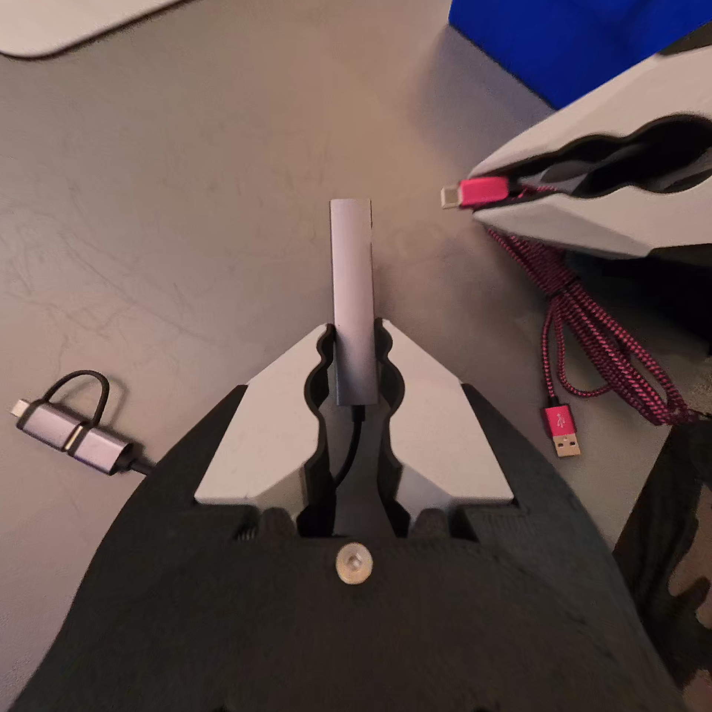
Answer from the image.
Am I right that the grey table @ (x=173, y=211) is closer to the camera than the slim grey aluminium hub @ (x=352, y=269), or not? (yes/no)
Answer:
No.
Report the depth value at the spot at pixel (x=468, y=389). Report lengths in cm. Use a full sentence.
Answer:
From the lens, the spot at pixel (x=468, y=389) is about 9.2 cm away.
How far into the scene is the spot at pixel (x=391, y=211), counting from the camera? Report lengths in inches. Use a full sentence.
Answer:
The distance from the camera to the spot at pixel (x=391, y=211) is 8.3 in.
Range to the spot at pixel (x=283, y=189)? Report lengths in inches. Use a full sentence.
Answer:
From the viewpoint of this photo, the spot at pixel (x=283, y=189) is 8.0 in away.
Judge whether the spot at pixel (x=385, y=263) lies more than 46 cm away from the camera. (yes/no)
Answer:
No.
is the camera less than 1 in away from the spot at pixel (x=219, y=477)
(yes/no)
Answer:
No.
